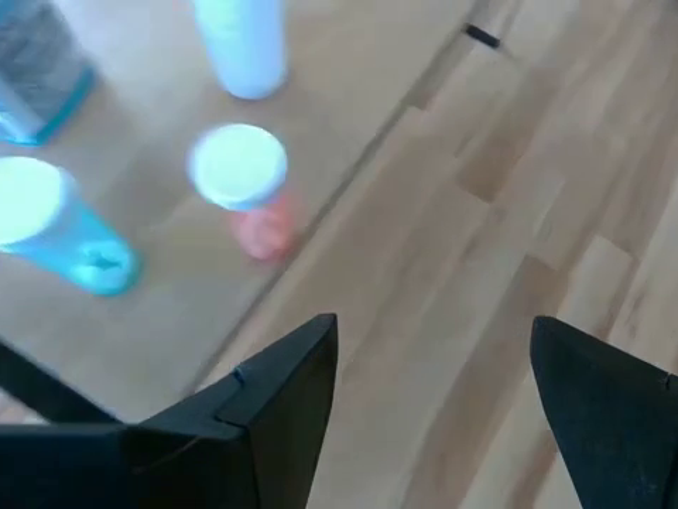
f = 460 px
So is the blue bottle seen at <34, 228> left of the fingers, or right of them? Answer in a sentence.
In the photo, the blue bottle seen at <34, 228> is found to the left of the gripper.
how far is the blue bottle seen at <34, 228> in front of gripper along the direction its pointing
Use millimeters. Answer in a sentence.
Along the tool axis, the blue bottle seen at <34, 228> sits beyond the tool tip by 21 mm.
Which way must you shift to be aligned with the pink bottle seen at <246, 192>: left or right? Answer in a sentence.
In this image, the pink bottle seen at <246, 192> sits on the gripper's left.
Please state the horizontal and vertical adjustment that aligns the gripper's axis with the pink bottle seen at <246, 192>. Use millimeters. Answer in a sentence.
It's 56 mm to the left and 28 mm up in the gripper's frame.
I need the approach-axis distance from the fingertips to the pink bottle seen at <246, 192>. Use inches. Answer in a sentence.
The forward offset of the pink bottle seen at <246, 192> from the gripper's fingertips along the gripper's pointing direction is 1.4 in.
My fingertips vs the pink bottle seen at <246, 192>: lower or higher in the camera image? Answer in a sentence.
In the camera image, the fingertips appear lower than the pink bottle seen at <246, 192>.
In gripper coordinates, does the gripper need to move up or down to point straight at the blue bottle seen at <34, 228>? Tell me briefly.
Shift up.
